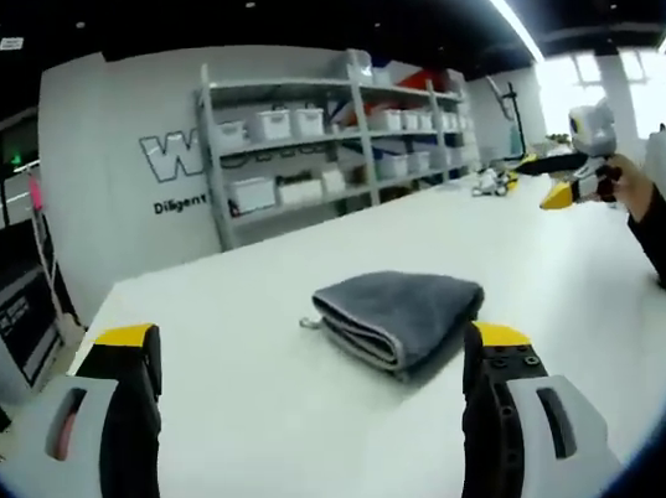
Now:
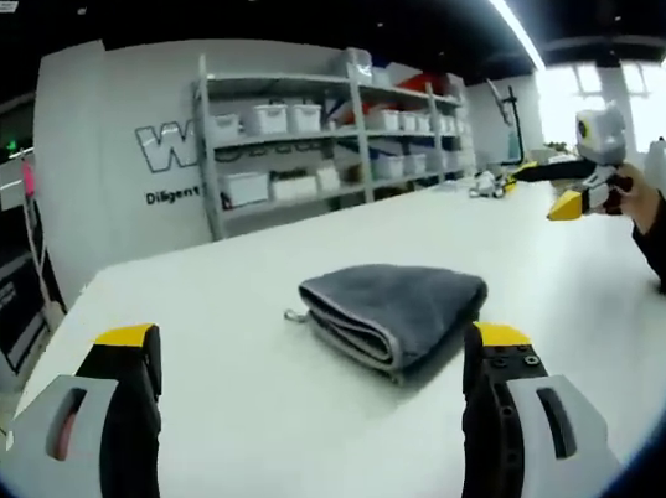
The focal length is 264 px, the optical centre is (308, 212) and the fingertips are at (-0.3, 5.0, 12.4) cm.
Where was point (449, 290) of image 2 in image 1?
[450, 295]
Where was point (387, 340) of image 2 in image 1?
[392, 343]
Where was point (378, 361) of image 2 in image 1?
[385, 362]
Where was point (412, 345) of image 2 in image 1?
[414, 348]
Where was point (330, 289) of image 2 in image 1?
[341, 298]
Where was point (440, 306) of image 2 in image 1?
[442, 310]
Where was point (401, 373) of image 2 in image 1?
[405, 372]
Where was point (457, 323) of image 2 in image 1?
[455, 327]
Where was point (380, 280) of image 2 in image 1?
[387, 288]
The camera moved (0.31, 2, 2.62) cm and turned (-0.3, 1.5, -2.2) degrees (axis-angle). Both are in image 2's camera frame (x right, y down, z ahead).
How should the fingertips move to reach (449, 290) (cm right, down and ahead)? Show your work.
Match in image 1: (450, 295)
Lens distortion: too large to triangulate
Depth ≈ 23.9 cm
Right of the camera ≈ 14.8 cm
Down from the camera ≈ 8.2 cm
From the fingertips = (right, down, depth) - fingertips = (14.8, 8.2, 23.9) - (-0.3, 5.0, 12.4) = (15.1, 3.2, 11.5) cm
Between the fingers? no
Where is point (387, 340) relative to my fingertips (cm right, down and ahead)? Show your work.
Match in image 1: (392, 343)
Lens distortion: too large to triangulate
Depth ≈ 20.5 cm
Right of the camera ≈ 7.0 cm
Down from the camera ≈ 11.2 cm
From the fingertips = (right, down, depth) - fingertips = (7.0, 11.2, 20.5) - (-0.3, 5.0, 12.4) = (7.3, 6.2, 8.1) cm
Between the fingers? no
